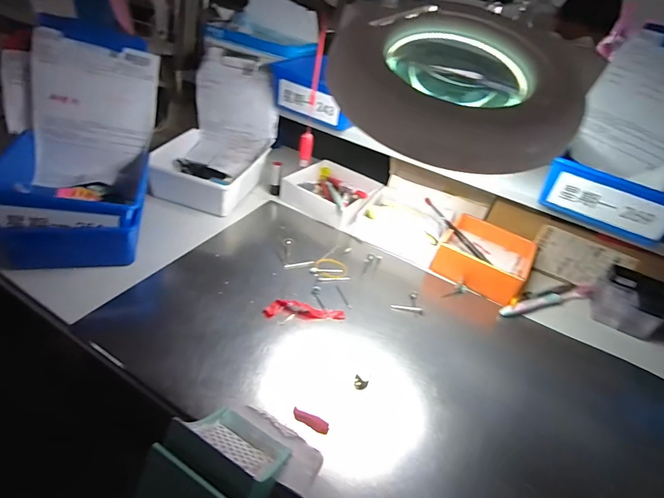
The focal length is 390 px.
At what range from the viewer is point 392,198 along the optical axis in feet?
2.297

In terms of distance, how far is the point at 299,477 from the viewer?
31.9 centimetres

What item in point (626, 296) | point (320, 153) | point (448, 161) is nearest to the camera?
point (448, 161)

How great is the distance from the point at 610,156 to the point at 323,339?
1.527ft

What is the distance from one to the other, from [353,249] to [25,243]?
1.370 feet

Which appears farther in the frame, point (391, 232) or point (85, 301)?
point (391, 232)

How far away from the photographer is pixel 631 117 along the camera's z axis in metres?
0.541

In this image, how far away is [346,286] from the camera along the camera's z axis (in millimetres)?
523

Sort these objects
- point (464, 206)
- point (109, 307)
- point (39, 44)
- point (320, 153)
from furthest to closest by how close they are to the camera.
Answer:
point (320, 153) → point (464, 206) → point (39, 44) → point (109, 307)

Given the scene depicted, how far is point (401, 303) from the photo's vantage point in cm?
51.1

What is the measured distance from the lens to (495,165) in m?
0.301

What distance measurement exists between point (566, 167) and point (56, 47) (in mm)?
653

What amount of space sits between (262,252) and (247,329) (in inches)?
5.86

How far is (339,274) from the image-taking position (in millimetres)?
538

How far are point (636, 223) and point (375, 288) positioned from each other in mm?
308

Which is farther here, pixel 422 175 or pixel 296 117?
pixel 422 175

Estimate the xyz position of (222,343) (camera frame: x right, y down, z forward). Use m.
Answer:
(-0.121, 0.105, 0.417)

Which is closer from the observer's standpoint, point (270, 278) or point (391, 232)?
point (270, 278)

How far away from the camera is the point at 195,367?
38.9cm

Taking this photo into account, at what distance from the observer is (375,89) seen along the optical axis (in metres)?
0.326

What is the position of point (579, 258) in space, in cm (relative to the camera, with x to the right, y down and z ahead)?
(36.5, 1.6, 59.6)

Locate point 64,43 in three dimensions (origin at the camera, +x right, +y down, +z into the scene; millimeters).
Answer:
(-348, -265, 488)

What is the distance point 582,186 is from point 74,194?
2.091 ft
